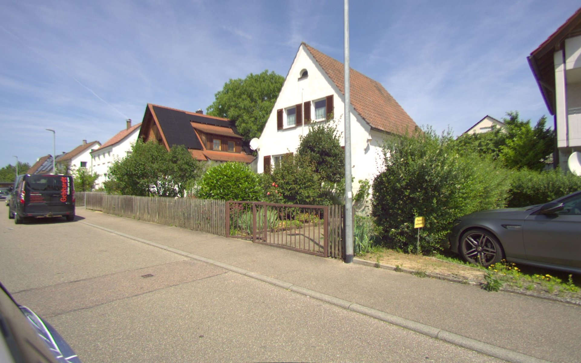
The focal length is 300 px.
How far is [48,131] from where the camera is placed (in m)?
26.0

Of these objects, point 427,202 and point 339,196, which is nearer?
point 427,202

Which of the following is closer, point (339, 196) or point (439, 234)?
point (439, 234)

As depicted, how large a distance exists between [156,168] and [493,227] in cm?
1347

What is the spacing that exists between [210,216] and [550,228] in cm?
759

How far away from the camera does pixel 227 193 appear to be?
9.67 meters

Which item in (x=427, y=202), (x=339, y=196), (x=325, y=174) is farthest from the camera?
(x=339, y=196)

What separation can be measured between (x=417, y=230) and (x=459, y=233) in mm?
745

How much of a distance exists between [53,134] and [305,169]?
1017 inches

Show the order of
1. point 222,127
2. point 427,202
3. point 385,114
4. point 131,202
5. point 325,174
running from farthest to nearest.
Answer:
point 222,127
point 385,114
point 131,202
point 325,174
point 427,202

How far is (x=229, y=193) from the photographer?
9650 millimetres

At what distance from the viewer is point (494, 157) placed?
9.91 m

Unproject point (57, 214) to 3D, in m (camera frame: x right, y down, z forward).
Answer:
(-9.29, 1.34, 12.29)

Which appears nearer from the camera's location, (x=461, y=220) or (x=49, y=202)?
(x=461, y=220)

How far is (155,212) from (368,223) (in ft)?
28.6

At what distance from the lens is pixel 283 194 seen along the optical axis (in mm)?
10916

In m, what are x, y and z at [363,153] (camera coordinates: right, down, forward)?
(3.67, -1.26, 14.29)

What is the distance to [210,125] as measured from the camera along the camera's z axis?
34000 millimetres

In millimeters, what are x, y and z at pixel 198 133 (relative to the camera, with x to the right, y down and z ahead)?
(-9052, -4690, 31136)

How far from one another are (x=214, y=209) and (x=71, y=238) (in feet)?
14.2

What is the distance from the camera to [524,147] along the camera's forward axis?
65.2 feet

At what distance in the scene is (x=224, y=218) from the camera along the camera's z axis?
27.7ft

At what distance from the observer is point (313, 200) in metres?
10.8
